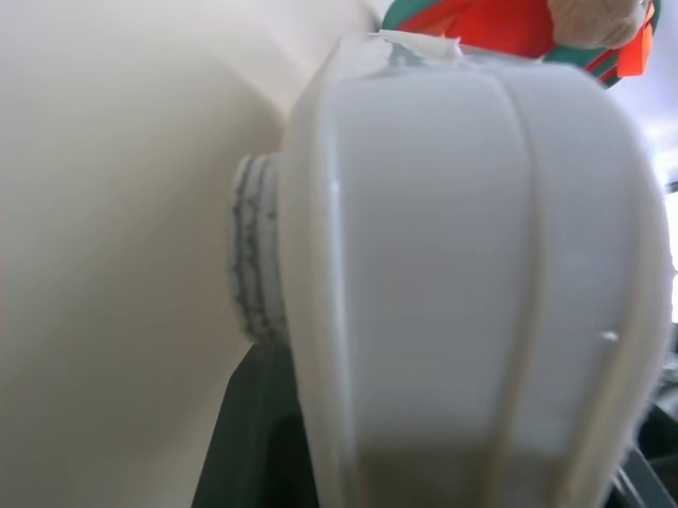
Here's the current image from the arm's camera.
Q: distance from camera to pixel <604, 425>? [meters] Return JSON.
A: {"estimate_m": 0.059}
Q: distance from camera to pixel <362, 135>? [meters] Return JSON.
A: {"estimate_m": 0.061}
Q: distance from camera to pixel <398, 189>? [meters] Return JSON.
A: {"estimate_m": 0.059}
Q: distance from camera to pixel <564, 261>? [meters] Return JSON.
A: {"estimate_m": 0.057}
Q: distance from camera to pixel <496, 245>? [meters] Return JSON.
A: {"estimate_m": 0.057}
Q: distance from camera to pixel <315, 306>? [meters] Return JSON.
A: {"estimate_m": 0.060}
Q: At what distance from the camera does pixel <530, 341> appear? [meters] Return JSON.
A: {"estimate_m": 0.058}
